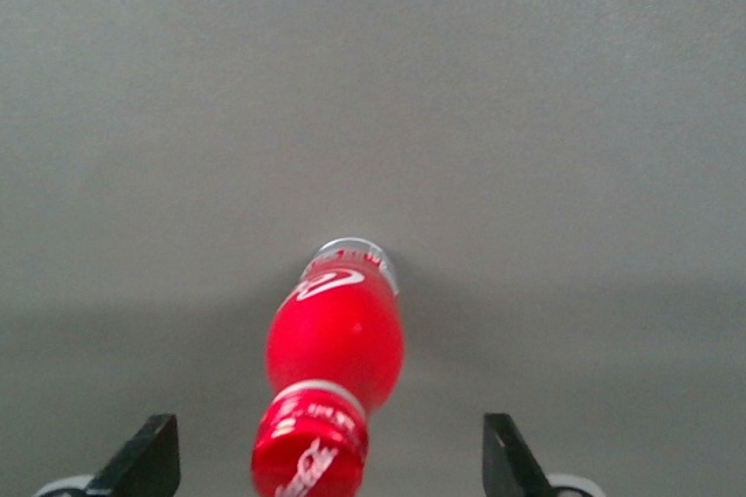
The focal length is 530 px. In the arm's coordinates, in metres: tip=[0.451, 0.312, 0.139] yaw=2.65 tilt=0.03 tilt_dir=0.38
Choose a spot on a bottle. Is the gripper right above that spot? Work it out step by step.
Bottle: at (334, 338)
Spot straight below the gripper: (324, 424)
Error right in the image ≈ 0.003 m
Error up in the image ≈ 0.021 m
Image right, in the arm's axes = (cos(yaw), sin(yaw)) = (cos(2.65), sin(2.65)) = (-0.882, 0.472)
Image up, in the arm's axes = (-sin(yaw), cos(yaw)) = (-0.472, -0.882)
Move = error right × image right + error up × image up = 0.003 × (-0.882, 0.472) + 0.021 × (-0.472, -0.882) = (-0.013, -0.017) m
Goal = tip + move = (0.451, 0.312) + (-0.013, -0.017) = (0.438, 0.295) m
Distance to move = √((-0.013)² + (-0.017)²) = 0.021 m
Lined up (within 0.02 m)? 0.021 ≥ 0.02, so no
